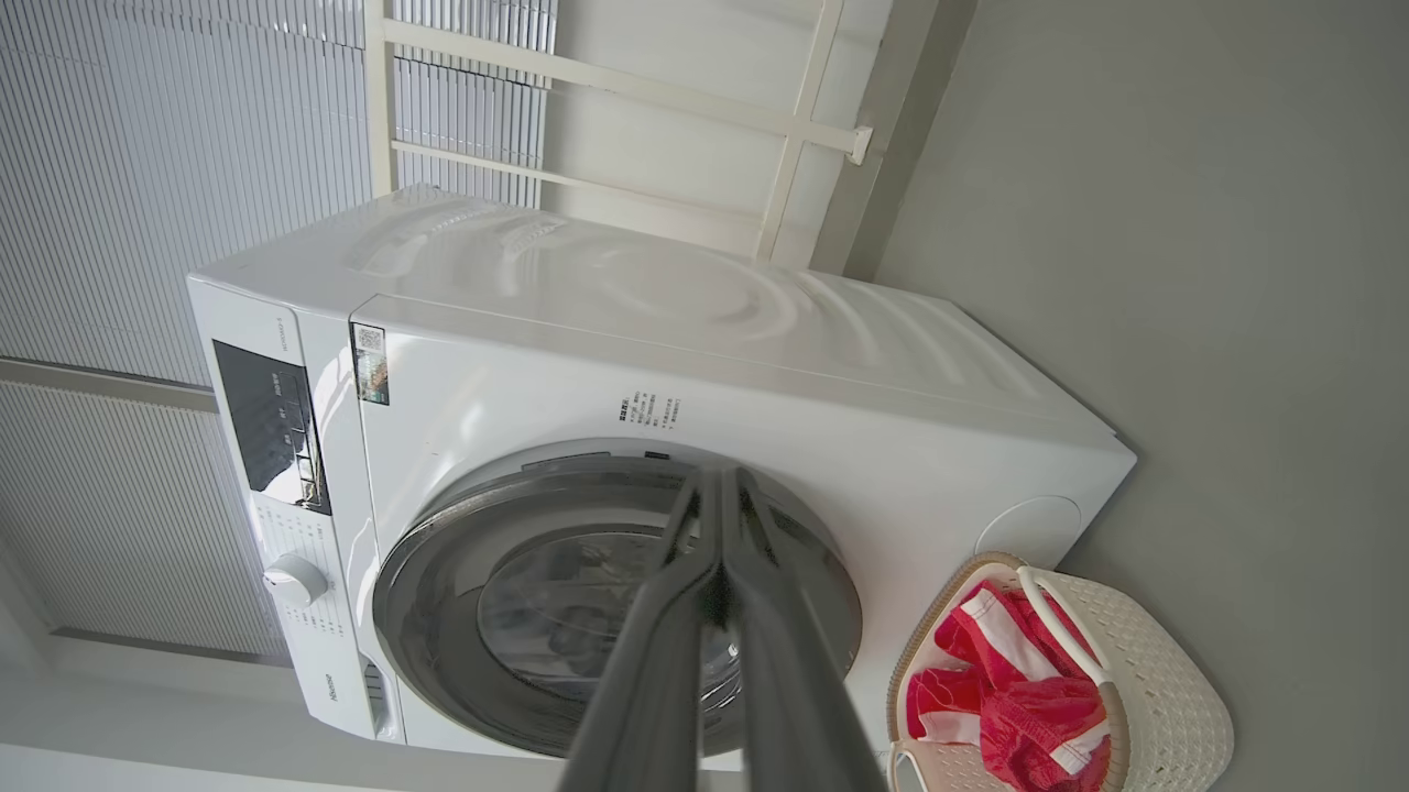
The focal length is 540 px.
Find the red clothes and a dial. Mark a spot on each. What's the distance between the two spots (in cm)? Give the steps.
Red clothes: pixel (1013, 694), depth ≈ 44.9 cm
Dial: pixel (292, 578), depth ≈ 52.7 cm
Gap across the image ≈ 67.2 cm
Depth gap = 52.7 - 44.9 = 7.8 cm
Straight-line distance = √(gap across the image² + depth gap²) = √(67.2² + 7.8²) = 67.7 cm
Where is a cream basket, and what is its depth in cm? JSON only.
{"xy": [1178, 694], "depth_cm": 39.1}
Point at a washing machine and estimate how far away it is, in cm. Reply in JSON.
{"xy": [716, 363], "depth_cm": 46.8}
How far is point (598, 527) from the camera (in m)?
0.487
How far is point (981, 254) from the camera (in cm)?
84.0
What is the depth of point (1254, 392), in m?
0.433
